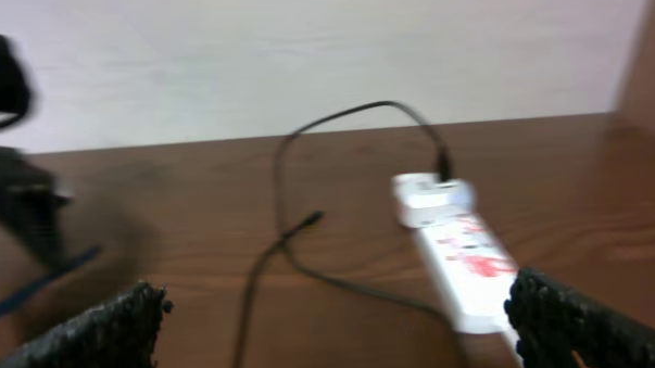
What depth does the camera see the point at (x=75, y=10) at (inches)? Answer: 19.3 inches
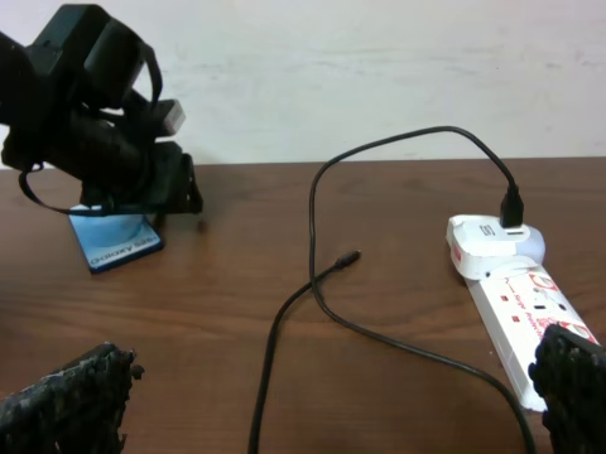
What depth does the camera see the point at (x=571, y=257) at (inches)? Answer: 15.1 inches
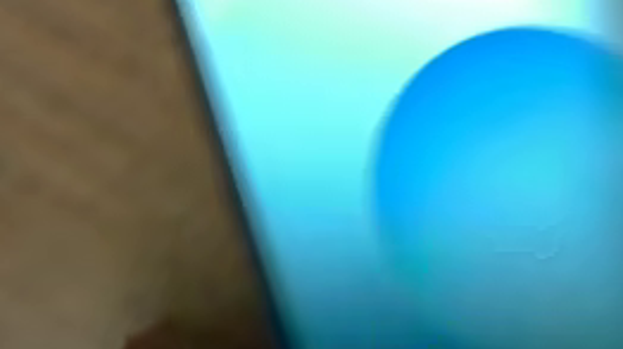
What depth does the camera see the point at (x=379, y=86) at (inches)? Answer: 4.0 inches
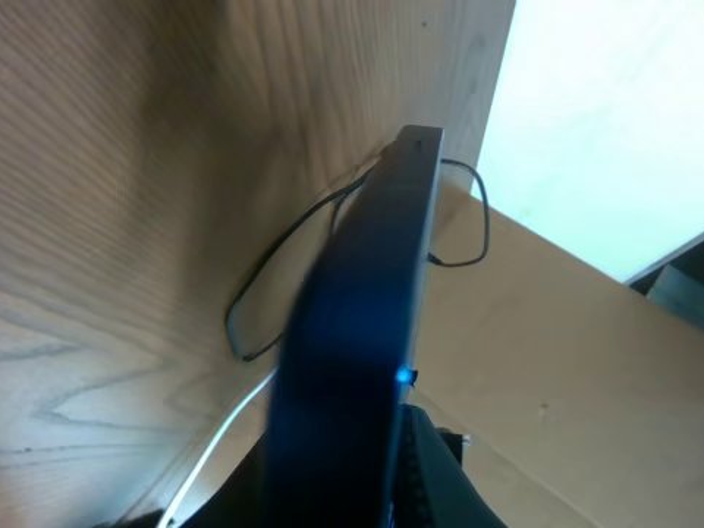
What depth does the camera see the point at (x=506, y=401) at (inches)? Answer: 36.4 inches
